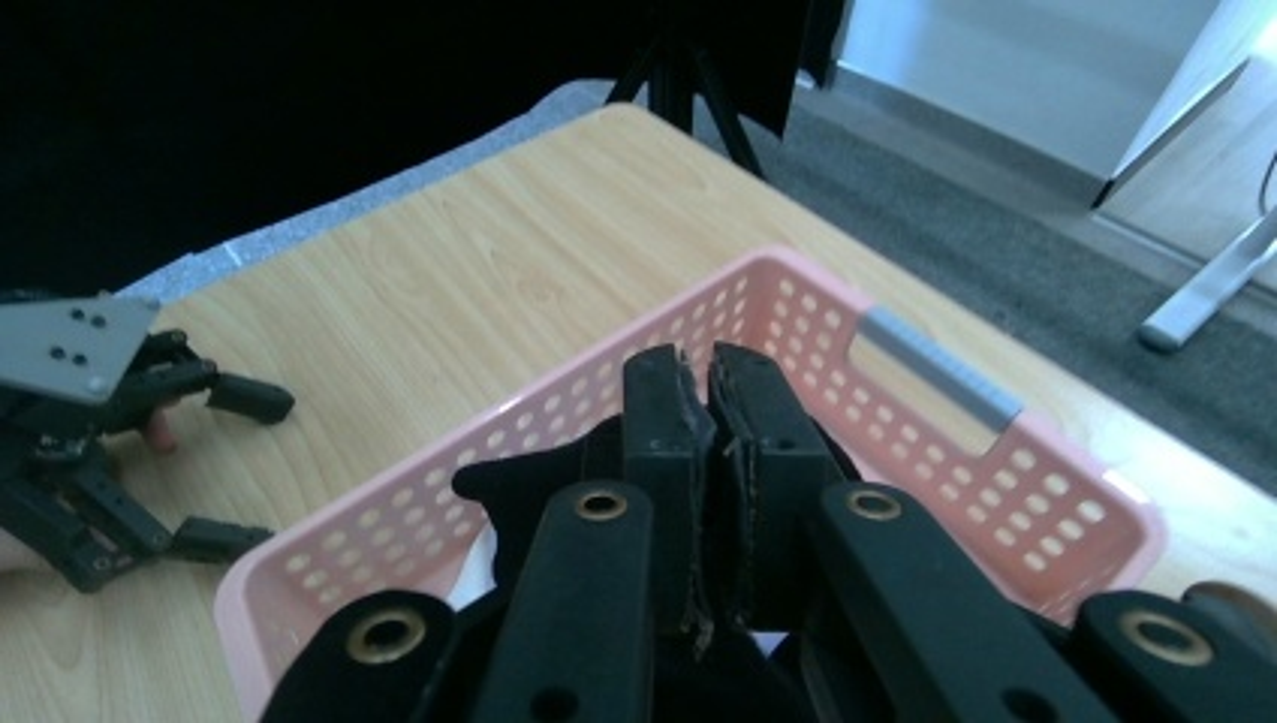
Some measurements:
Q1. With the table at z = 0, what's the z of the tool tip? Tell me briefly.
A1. The drop is 22 cm.

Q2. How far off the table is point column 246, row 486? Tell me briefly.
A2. Its height is 0 cm.

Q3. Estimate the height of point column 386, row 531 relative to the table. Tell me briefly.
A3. Its height is 5 cm.

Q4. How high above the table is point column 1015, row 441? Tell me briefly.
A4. Its height is 7 cm.

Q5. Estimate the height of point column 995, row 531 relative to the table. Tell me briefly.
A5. Its height is 2 cm.

